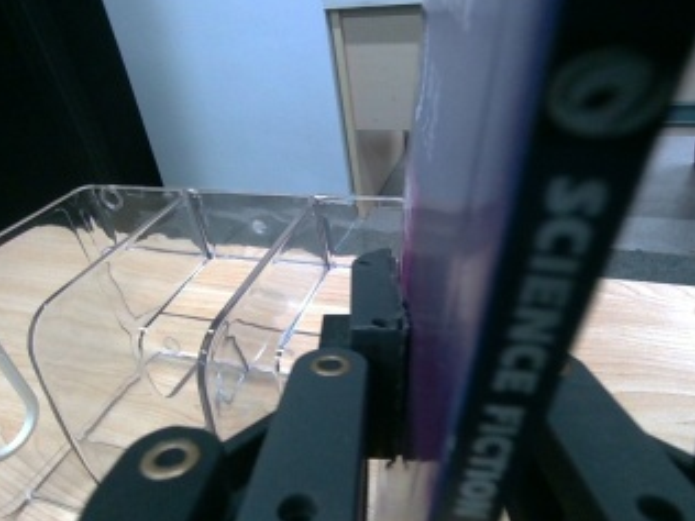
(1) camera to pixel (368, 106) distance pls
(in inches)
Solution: Approximately 56.5 inches.
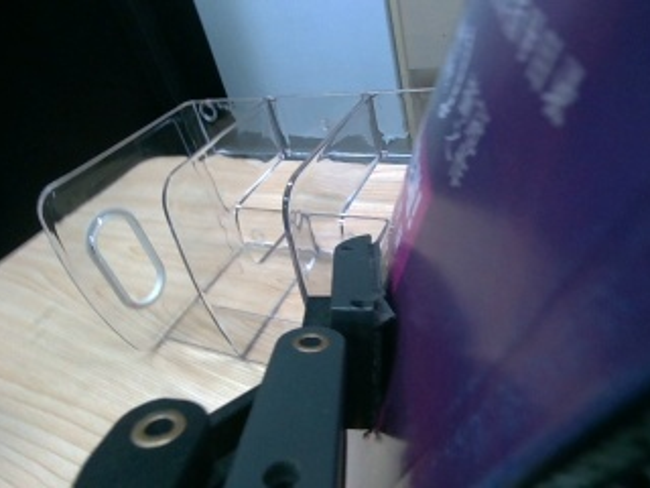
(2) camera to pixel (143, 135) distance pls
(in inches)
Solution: Approximately 12.7 inches.
